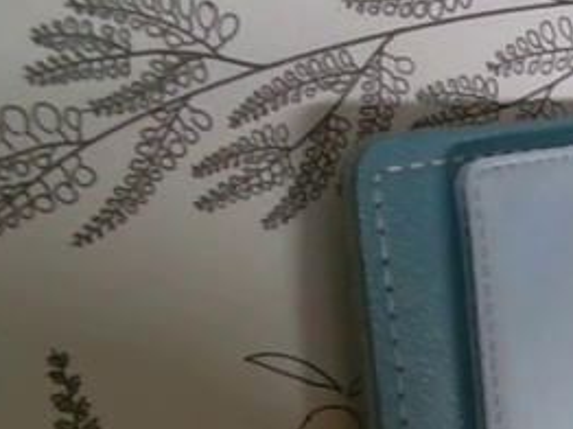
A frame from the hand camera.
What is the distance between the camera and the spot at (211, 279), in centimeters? roughly 9.0cm
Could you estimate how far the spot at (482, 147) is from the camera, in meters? roughly 0.092m
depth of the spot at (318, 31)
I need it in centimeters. roughly 9.4cm
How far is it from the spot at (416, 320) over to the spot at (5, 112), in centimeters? roughly 4.4cm
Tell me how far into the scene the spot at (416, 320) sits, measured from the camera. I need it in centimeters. roughly 9.0cm
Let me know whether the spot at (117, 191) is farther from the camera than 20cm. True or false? false
